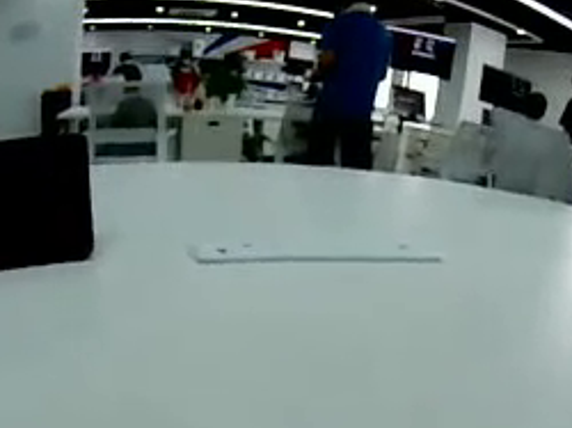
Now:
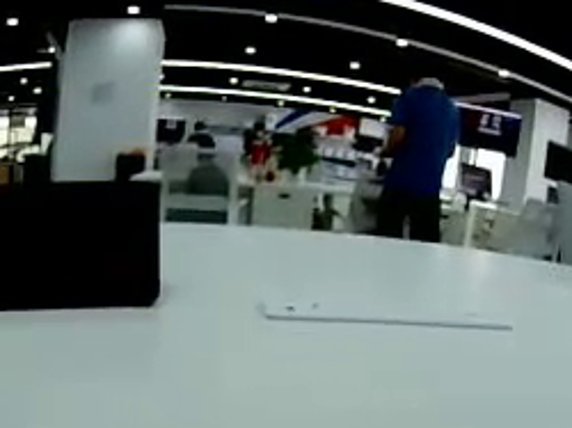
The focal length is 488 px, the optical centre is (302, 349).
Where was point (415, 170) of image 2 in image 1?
[346, 94]
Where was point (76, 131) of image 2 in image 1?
[0, 73]
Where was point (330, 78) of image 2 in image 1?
[259, 3]
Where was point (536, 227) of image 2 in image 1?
[471, 148]
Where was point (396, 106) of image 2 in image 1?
[327, 30]
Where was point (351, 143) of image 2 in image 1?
[280, 66]
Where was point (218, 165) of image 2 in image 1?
[145, 97]
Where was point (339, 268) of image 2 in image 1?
[270, 205]
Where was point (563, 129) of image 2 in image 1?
[500, 53]
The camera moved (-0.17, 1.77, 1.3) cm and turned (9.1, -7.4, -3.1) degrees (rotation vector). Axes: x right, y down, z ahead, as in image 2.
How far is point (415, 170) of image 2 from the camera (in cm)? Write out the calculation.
Same point in image 1: (346, 94)
Lens distortion: too large to triangulate
Estimated depth ≈ 289.1 cm
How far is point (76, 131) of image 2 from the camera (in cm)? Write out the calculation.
Same point in image 1: (0, 73)
Lens distortion: too large to triangulate
Estimated depth ≈ 502.9 cm
